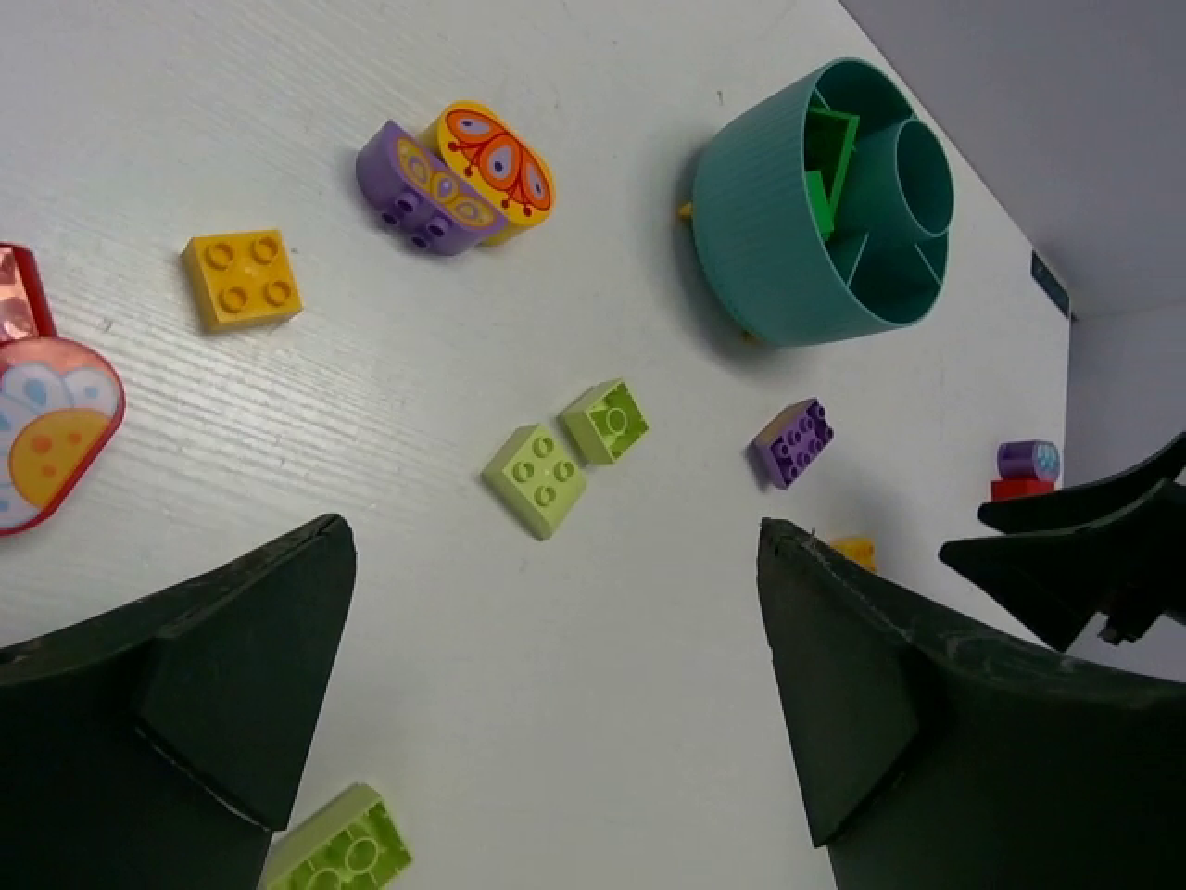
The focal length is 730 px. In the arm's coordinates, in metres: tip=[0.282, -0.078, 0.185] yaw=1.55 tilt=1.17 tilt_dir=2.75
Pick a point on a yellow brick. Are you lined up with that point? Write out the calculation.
Yellow brick: pixel (241, 273)
Going straight down, the gripper lands at: (281, 544)
Error right in the picture ≈ -0.027 m
Error up in the picture ≈ 0.096 m
Picture right, in the arm's axes = (cos(yaw), sin(yaw)) = (cos(1.55), sin(1.55)) = (0.021, 1.000)
Picture up, in the arm's axes = (-sin(yaw), cos(yaw)) = (-1.000, 0.021)
Move = error right · picture right + error up · picture up = -0.027 · (0.021, 1.000) + 0.096 · (-1.000, 0.021) = (-0.097, -0.025) m
Target = tip + move = (0.282, -0.078) + (-0.097, -0.025) = (0.185, -0.103) m
Length of the move = √((-0.097)² + (-0.025)²) = 0.100 m
Lined up (within 0.02 m)? 0.100 ≥ 0.02, so no
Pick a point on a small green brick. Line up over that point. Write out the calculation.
Small green brick: pixel (532, 471)
Going straight down, the gripper lands at: (281, 544)
Error right in the picture ≈ 0.102 m
Error up in the picture ≈ 0.033 m
Picture right, in the arm's axes = (cos(yaw), sin(yaw)) = (cos(1.55), sin(1.55)) = (0.021, 1.000)
Picture up, in the arm's axes = (-sin(yaw), cos(yaw)) = (-1.000, 0.021)
Move = error right · picture right + error up · picture up = 0.102 · (0.021, 1.000) + 0.033 · (-1.000, 0.021) = (-0.031, 0.103) m
Target = tip + move = (0.282, -0.078) + (-0.031, 0.103) = (0.251, 0.025) m
Length of the move = √((-0.031)² + 0.103²) = 0.108 m
Lined up already (within 0.02 m)? 0.108 ≥ 0.02, so no
